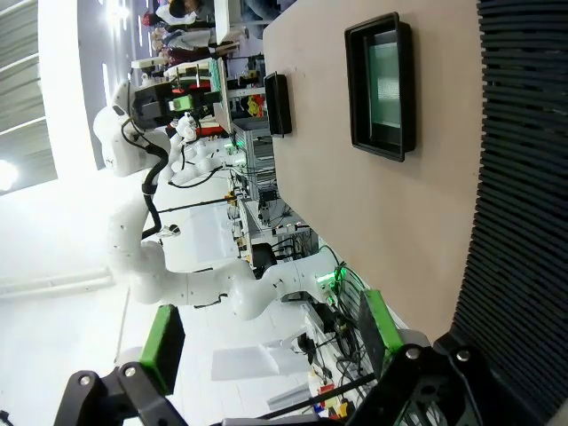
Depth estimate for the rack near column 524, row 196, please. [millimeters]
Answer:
About 223 millimeters
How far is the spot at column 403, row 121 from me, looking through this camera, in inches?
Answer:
About 14.4 inches
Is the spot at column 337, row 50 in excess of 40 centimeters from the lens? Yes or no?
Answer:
Yes
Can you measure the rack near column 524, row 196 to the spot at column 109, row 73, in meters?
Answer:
About 5.317 meters
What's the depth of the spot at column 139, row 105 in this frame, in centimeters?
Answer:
About 57.7 centimeters
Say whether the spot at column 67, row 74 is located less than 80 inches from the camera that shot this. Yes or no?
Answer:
No
